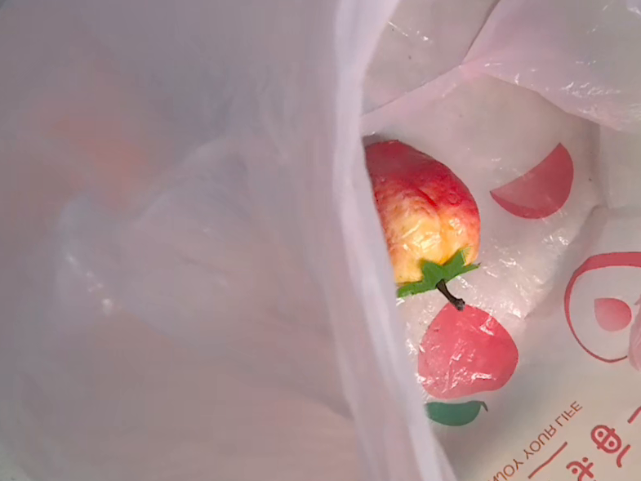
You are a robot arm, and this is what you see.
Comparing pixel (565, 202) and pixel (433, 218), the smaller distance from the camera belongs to pixel (433, 218).
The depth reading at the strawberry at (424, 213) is ten inches.
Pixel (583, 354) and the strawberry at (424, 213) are four inches apart.
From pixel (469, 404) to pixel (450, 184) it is four inches.
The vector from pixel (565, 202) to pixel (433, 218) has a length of four inches.
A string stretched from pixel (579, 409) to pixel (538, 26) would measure seven inches.
